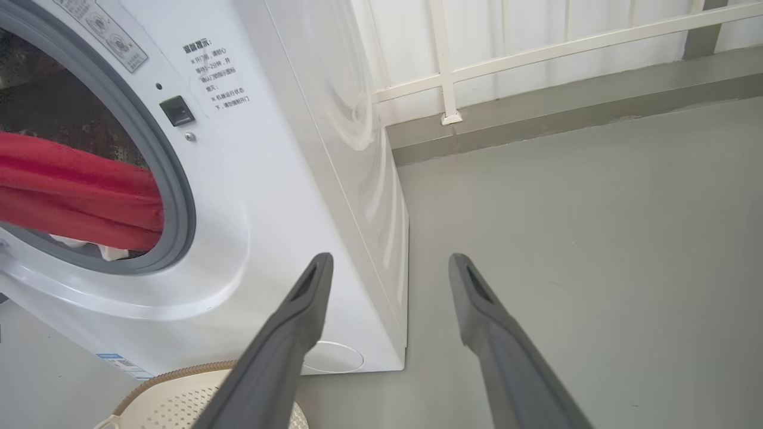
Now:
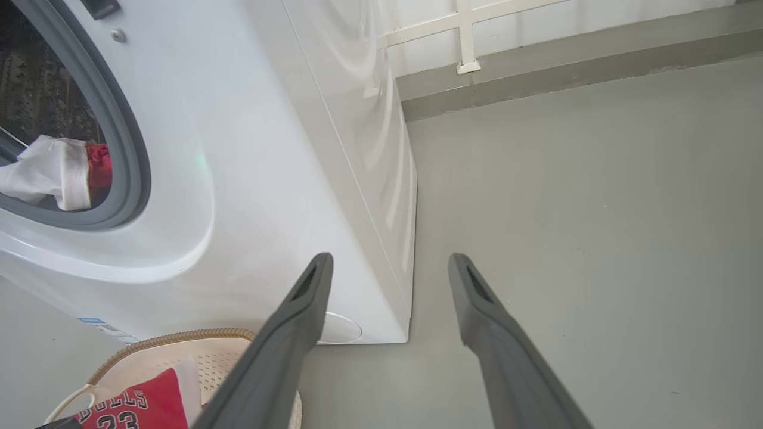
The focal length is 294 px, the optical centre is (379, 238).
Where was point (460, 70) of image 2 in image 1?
[444, 121]
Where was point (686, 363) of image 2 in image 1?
[645, 379]
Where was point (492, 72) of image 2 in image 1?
[472, 124]
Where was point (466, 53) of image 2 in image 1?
[449, 107]
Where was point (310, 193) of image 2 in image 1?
[326, 245]
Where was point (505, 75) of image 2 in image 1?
[484, 126]
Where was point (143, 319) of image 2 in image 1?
[163, 354]
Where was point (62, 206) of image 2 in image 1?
[105, 256]
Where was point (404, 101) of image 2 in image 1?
[394, 149]
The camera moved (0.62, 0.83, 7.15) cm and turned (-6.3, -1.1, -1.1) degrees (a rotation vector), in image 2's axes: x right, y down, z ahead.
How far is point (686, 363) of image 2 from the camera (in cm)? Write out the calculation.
Same point in image 1: (645, 379)
Lens distortion: too large to triangulate
Estimated depth ≈ 33.7 cm
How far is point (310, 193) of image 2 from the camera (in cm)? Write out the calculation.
Same point in image 1: (326, 245)
Lens distortion: small
Corrected for the turn = (326, 245) rotated by (6.3, 1.1, 1.1) degrees = (332, 212)
Disparity in x = 332 - 310 = 22 px
Pixels from centre = 332 - 379 = -47 px
Depth = (focal length × move right - pixels from centre × move ahead) / disparity = (294 × 0.62 - (-47) × 7.15) / 22 = (182.28 - (-336.05)) / 22 = 518.33 / 22 = 23.6 cm
